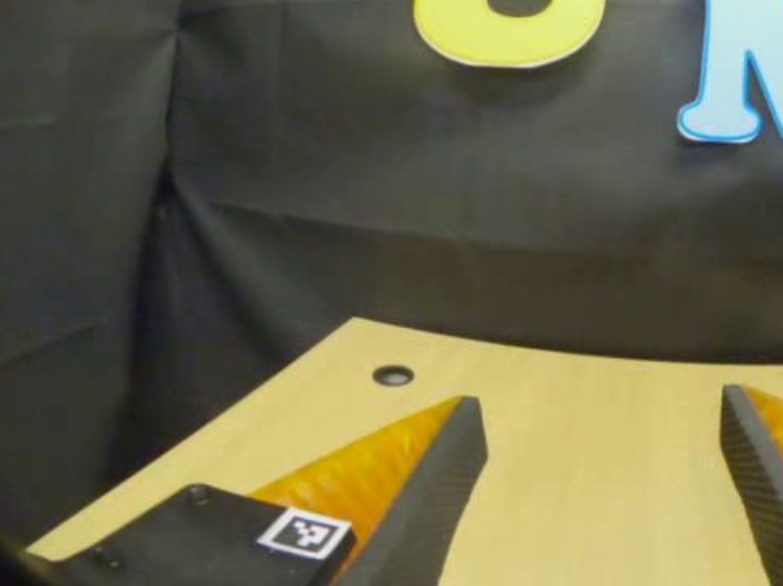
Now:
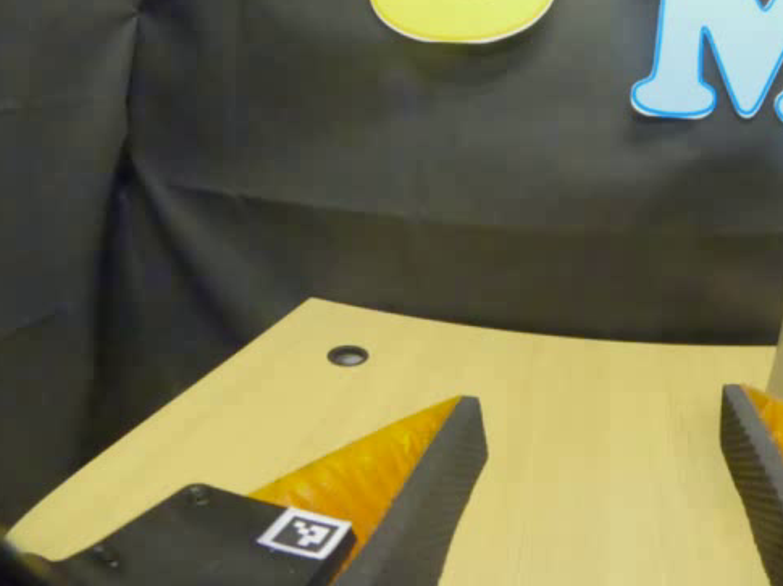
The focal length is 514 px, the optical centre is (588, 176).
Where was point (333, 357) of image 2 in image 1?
[377, 377]
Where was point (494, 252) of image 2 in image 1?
[542, 274]
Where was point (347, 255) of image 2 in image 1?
[393, 277]
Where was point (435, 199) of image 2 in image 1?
[482, 221]
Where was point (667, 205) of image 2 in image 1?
[713, 228]
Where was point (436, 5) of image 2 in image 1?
[482, 29]
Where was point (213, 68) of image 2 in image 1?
[255, 88]
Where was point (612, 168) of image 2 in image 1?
[659, 192]
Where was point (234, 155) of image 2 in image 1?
[278, 176]
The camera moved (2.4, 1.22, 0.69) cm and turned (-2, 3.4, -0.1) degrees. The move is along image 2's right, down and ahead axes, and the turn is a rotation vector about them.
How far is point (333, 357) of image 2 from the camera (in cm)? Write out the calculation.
Same point in image 1: (377, 377)
Lens distortion: too large to triangulate
Depth by eye ≈ 61.0 cm
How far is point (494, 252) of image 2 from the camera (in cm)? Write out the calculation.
Same point in image 1: (542, 274)
Lens distortion: too large to triangulate
Depth by eye ≈ 74.0 cm
